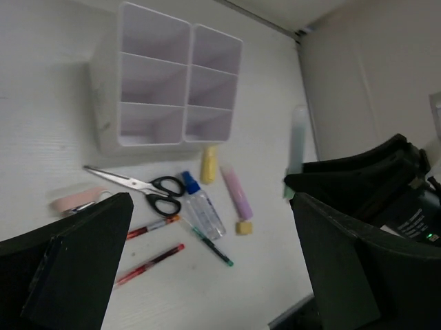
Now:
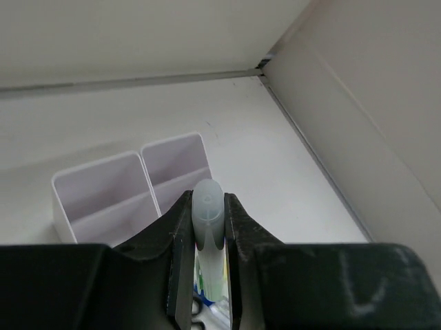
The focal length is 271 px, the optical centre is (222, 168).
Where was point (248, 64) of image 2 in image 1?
[289, 26]
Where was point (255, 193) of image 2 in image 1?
[256, 132]
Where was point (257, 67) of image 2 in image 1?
[296, 32]
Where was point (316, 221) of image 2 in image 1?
hidden
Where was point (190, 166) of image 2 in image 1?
[221, 70]
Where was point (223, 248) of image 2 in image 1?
moved
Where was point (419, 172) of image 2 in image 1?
hidden
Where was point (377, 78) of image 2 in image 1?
[395, 83]
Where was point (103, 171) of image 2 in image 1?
[158, 26]
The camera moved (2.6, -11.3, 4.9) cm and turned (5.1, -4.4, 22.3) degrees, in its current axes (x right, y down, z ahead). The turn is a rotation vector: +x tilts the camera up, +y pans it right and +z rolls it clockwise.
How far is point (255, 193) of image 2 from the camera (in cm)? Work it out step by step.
Same point in image 1: (256, 132)
Lens distortion: small
With the camera's turn undone = (256, 132) rotated by (-5.1, 4.4, -22.3) degrees = (265, 141)
Disparity in y = 141 - 193 = -52 px
Pixels from centre = 141 - 168 = -27 px
Depth = (focal length * move down - pixels from centre * move ahead) / disparity = (271 * (-11.3) - (-27) * 4.9) / (-52) = (-3062.3 - (-132.3)) / (-52) = -2930 / (-52) = 56.3 cm
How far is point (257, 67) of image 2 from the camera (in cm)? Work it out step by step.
Same point in image 1: (296, 32)
Lens distortion: small
With the camera's turn undone = (296, 32) rotated by (-5.1, 4.4, -22.3) degrees = (263, 38)
Disparity in y = 38 - 67 = -29 px
Pixels from centre = 38 - 168 = -130 px
Depth = (focal length * move down - pixels from centre * move ahead) / disparity = (271 * (-11.3) - (-130) * 4.9) / (-29) = (-3062.3 - (-637)) / (-29) = -2425.3 / (-29) = 83.6 cm
